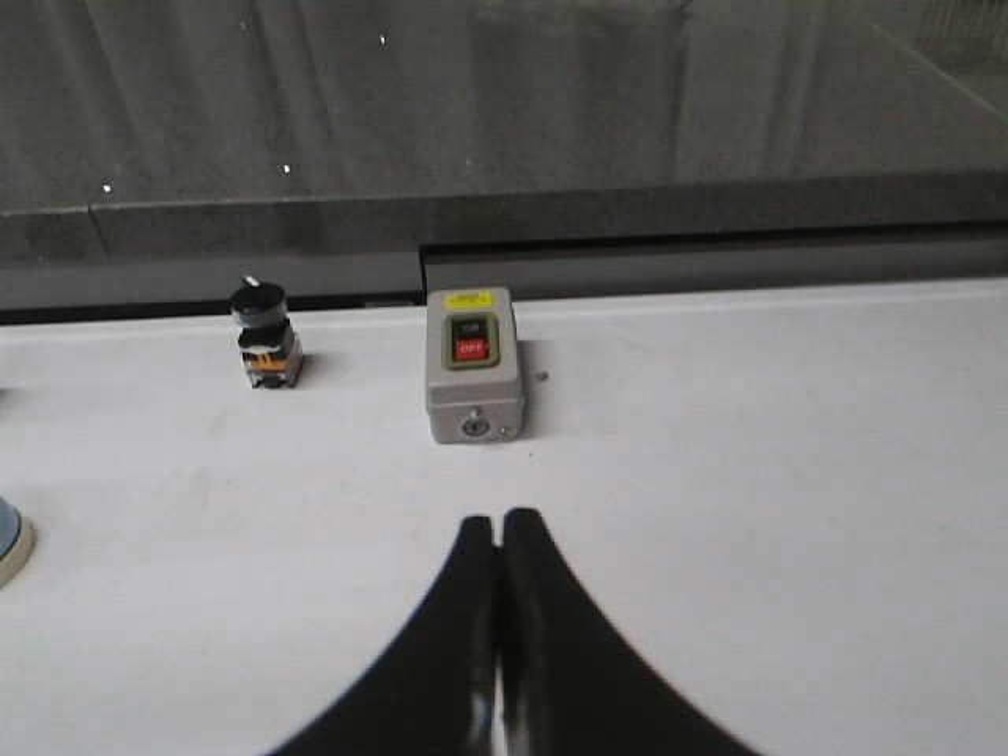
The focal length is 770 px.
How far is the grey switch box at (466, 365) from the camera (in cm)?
46.5
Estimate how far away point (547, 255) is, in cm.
59.4
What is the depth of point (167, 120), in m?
0.654
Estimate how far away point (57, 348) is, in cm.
57.2
